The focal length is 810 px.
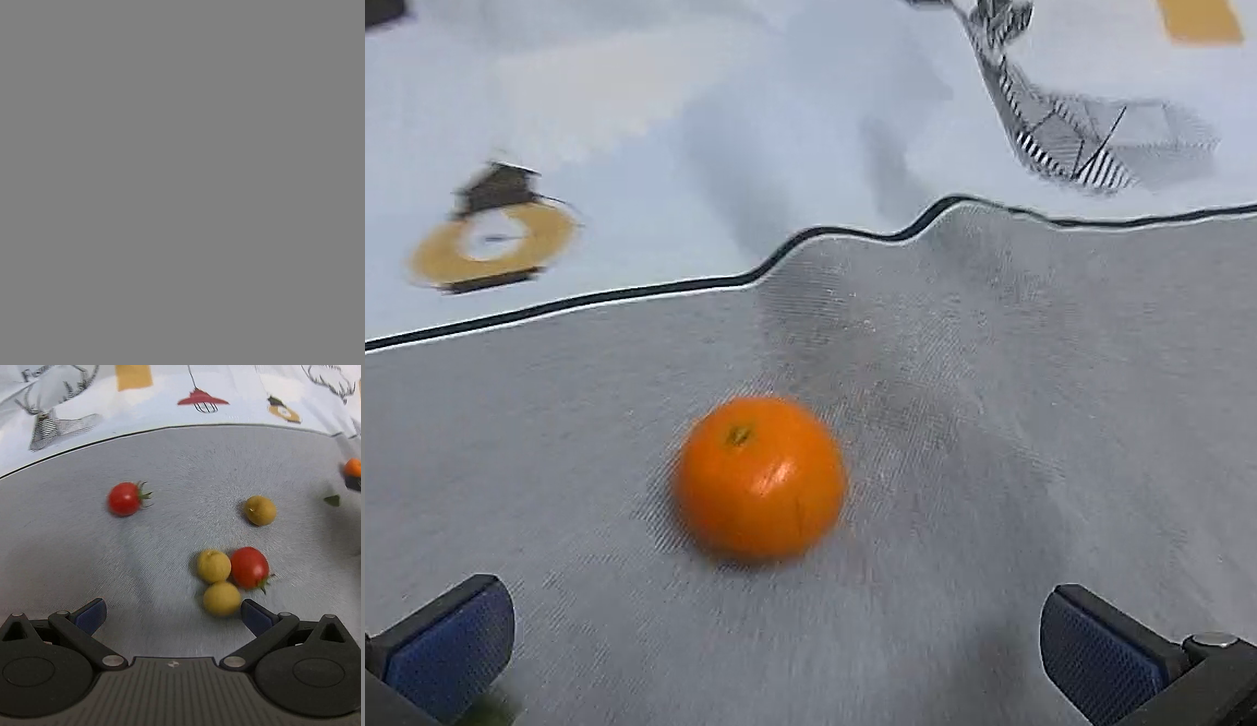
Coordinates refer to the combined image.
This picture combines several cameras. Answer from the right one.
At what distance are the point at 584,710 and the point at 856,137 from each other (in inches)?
8.85

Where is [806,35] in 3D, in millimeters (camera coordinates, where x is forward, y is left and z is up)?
(351, 1, 148)

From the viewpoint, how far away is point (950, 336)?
0.23 m

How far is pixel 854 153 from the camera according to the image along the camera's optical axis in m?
0.30

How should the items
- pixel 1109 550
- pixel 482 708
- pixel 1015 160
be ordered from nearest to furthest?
1. pixel 482 708
2. pixel 1109 550
3. pixel 1015 160

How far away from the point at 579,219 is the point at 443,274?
53 millimetres

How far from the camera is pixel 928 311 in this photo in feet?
0.78

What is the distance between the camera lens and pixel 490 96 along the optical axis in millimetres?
333

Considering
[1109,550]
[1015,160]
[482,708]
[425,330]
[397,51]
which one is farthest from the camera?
[397,51]

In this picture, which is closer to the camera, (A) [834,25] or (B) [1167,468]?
(B) [1167,468]

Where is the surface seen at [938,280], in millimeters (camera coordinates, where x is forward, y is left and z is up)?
(246, -39, 25)

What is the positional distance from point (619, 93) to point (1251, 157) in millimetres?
291

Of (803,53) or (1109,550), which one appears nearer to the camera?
(1109,550)

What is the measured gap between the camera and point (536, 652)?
168mm

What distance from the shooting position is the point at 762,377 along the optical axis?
227 millimetres

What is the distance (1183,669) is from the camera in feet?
0.29

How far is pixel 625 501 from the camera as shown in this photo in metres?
0.20

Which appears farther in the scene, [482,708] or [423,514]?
[423,514]

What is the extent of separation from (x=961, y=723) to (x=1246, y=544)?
89 mm

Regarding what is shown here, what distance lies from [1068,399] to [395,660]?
179 mm

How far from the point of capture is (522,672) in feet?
0.54

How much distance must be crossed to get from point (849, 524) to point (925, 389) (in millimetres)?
46

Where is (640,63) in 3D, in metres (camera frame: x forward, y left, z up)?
(0.347, 0.075, 0.135)
